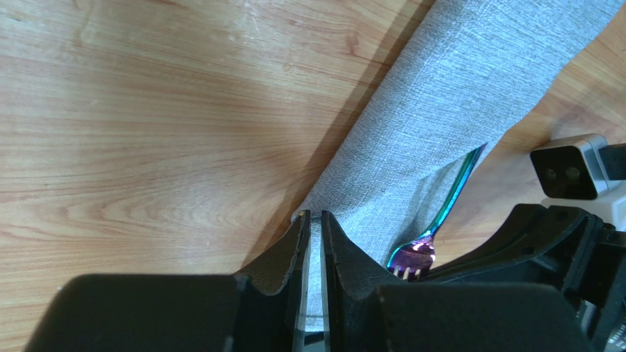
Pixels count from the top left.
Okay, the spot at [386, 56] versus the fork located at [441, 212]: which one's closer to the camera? the spot at [386, 56]
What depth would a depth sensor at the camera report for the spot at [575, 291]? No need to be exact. roughly 7 inches
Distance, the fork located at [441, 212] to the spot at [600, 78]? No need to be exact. roughly 6 inches
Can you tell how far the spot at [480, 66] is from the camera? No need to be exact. roughly 5 inches
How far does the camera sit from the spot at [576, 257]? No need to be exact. roughly 7 inches
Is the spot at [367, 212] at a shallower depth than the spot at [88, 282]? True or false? false
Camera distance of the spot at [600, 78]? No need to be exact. roughly 8 inches
